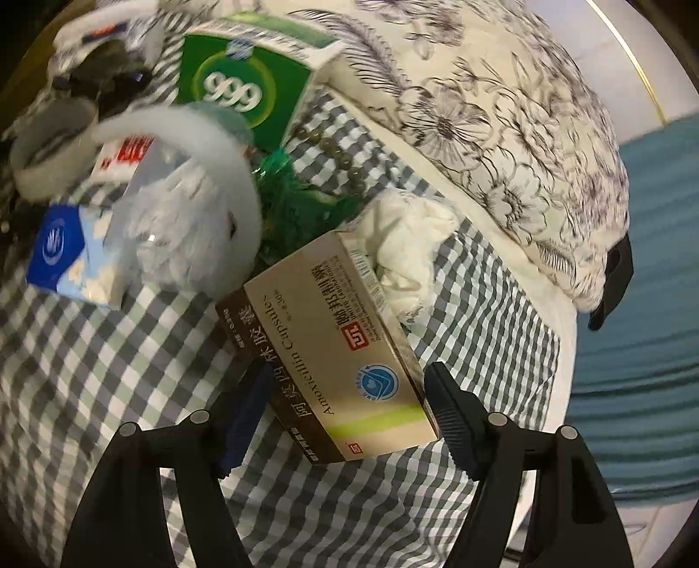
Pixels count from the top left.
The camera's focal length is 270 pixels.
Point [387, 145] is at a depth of 22 centimeters.
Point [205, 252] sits 11 centimeters from the camera.
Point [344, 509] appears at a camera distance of 13 centimeters.
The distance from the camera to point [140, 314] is 11 centimeters.
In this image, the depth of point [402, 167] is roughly 22 centimeters.
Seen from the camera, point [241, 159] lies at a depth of 9 centimeters.
